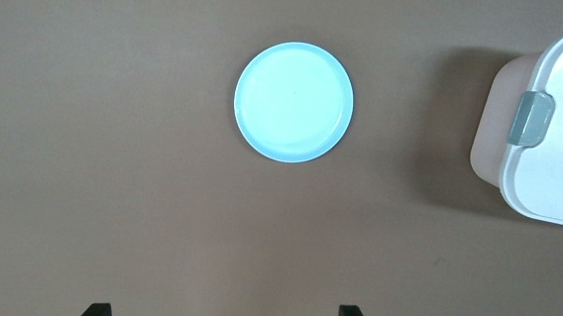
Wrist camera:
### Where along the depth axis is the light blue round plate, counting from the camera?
0.610 m

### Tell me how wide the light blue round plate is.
0.184 m

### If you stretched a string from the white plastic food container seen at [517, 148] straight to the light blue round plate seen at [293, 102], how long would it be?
0.308 m

